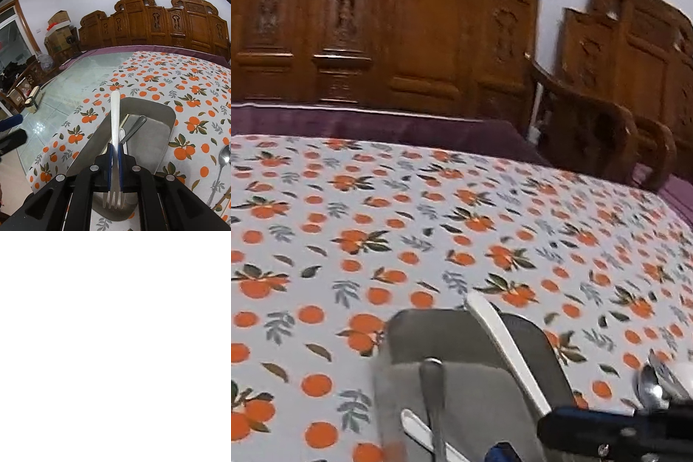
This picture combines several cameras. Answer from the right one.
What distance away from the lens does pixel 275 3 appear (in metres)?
1.140

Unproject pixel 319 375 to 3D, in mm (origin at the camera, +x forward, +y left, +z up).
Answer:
(301, 100, -103)

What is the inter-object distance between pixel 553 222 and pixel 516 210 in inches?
2.15

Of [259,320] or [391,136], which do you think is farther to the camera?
[391,136]

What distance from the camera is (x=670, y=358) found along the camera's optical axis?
0.450 meters

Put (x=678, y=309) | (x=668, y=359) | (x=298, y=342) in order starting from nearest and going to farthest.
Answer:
1. (x=298, y=342)
2. (x=668, y=359)
3. (x=678, y=309)

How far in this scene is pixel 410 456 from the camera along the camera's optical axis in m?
0.263

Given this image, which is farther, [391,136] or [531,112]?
[531,112]

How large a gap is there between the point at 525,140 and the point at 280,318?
113.4 cm

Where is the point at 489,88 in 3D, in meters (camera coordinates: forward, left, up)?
(1.403, -0.107, 0.451)

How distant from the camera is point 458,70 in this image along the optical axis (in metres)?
1.359

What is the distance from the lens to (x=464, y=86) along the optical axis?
1.377 m

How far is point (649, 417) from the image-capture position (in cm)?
19.5

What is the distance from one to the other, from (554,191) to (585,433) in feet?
1.939

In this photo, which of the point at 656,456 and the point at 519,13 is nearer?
the point at 656,456

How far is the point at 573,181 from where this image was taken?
2.693 ft

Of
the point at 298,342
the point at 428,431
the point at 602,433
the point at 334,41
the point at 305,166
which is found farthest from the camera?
the point at 334,41

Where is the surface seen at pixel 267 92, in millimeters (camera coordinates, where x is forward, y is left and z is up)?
(1200, 529, 426)

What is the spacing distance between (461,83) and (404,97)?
0.186 meters

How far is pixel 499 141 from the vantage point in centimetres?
129.7

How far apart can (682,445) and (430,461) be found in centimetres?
17.1

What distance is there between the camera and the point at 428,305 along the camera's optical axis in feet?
1.304

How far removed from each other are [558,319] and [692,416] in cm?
25.2
